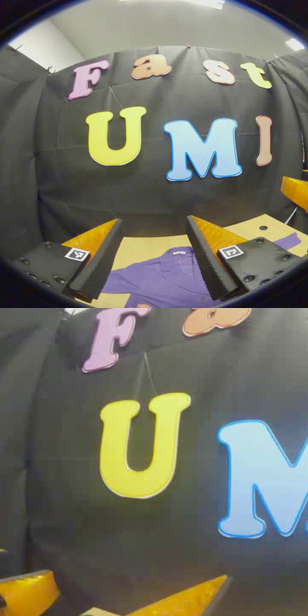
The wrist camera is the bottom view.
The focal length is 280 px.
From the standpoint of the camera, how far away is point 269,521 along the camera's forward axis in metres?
0.567

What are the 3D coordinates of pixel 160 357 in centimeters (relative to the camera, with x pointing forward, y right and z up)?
(80.9, -0.5, 35.8)

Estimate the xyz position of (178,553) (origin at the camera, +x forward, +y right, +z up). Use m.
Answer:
(0.696, 0.047, -0.270)

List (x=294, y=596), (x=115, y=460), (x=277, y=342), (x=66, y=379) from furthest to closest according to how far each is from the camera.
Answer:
(x=66, y=379) > (x=115, y=460) > (x=277, y=342) > (x=294, y=596)

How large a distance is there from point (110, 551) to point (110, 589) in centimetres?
16.0

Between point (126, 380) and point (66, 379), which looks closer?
point (126, 380)

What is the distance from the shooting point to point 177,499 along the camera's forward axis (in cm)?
70.4

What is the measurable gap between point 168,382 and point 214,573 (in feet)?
1.964

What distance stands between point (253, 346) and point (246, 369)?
85 mm

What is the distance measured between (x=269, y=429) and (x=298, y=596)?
18.56 inches

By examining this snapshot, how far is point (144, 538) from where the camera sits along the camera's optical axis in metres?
0.755

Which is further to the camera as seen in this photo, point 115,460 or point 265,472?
point 115,460

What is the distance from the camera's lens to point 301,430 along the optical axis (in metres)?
0.538

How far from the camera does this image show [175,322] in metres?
0.824

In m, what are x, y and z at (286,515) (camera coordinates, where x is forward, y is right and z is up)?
(0.528, 0.277, -0.136)

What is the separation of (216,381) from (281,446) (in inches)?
10.65

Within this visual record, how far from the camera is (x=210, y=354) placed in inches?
28.10

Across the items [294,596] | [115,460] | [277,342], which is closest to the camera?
[294,596]

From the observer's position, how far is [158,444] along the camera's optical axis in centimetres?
74.8

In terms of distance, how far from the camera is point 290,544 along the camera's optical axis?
21.41 inches

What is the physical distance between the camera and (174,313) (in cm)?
83.9

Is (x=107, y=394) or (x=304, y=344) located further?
(x=107, y=394)

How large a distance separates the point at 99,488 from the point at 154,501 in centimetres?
21.0
